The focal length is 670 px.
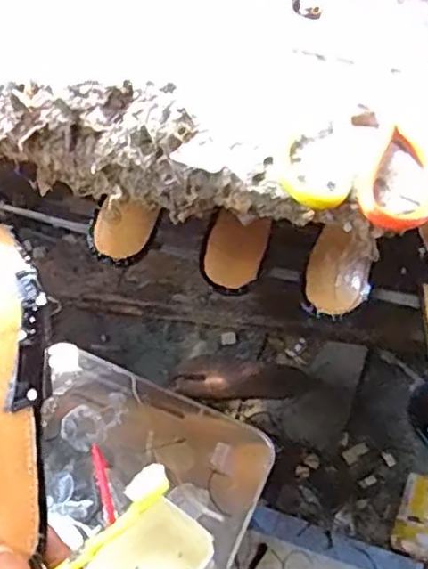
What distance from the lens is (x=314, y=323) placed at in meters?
0.87

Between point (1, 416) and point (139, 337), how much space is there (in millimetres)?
502

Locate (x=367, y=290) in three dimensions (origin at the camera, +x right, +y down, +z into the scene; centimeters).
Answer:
(13.1, 0.8, 60.9)

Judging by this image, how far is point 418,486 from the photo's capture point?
84.8 cm

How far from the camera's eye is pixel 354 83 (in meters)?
0.49

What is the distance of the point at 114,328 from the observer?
895 mm

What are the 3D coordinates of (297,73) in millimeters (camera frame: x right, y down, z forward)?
(55, -146, 498)

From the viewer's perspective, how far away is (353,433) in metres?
0.89

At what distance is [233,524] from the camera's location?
56.6 cm

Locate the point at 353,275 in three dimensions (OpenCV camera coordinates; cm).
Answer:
(12.0, -0.5, 61.7)

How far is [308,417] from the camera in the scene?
86.9 cm

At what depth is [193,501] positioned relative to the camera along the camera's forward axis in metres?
0.57

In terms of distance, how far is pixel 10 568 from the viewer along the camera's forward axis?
0.34 meters
